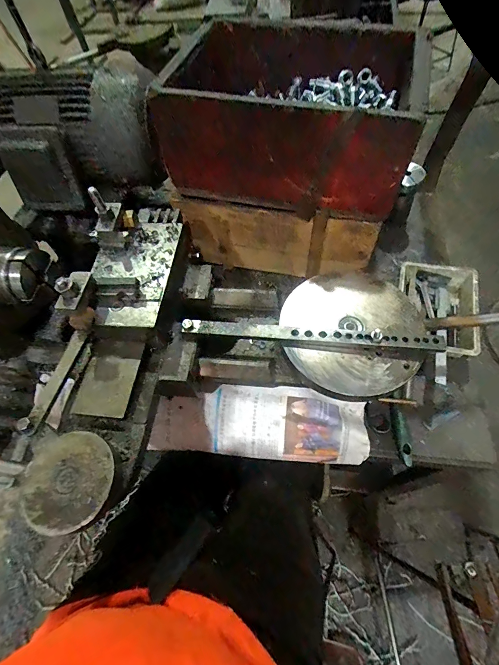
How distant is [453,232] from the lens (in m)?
1.90

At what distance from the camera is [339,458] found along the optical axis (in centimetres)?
51.2

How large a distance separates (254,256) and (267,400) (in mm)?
296

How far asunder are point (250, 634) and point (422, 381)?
42.3cm

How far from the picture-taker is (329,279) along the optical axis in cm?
49.2

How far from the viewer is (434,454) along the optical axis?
0.50 m

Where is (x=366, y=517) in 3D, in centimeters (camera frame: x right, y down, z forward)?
(36.9, 58.3, 105.8)

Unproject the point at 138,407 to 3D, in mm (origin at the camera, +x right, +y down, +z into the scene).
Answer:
(-138, 93, 419)

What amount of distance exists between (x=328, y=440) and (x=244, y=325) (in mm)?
217

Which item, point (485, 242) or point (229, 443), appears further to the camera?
point (485, 242)

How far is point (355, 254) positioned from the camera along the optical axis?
57.8 centimetres

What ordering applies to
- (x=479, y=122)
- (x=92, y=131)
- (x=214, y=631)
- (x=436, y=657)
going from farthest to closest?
(x=479, y=122) > (x=436, y=657) > (x=92, y=131) > (x=214, y=631)

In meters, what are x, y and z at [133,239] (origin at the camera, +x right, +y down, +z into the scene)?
(-0.165, -0.132, 0.478)

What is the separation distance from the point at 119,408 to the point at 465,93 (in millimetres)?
836

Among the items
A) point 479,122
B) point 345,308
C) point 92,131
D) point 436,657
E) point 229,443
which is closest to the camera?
point 345,308

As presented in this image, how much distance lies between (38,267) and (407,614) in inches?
48.91

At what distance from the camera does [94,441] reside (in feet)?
1.22

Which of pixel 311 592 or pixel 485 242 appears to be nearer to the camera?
pixel 311 592

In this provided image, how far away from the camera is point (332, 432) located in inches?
19.60

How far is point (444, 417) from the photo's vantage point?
20.47 inches

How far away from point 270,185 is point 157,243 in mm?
194

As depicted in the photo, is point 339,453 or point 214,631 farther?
point 339,453

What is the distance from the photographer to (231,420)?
52.1cm
